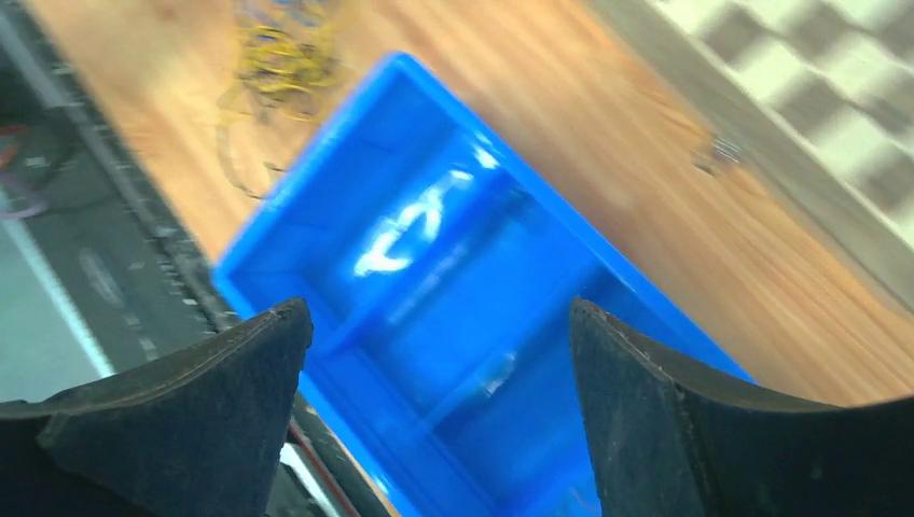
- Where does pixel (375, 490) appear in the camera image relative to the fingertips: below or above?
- In the camera image, pixel (375, 490) is below the fingertips.
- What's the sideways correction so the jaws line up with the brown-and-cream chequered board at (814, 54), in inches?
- My estimate is 8.5 inches right.
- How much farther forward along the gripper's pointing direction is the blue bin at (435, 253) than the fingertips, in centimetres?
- Around 14.6 centimetres to go.
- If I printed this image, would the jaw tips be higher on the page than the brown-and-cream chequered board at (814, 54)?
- No.
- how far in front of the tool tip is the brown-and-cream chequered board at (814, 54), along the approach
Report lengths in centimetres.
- 18.0 centimetres more.
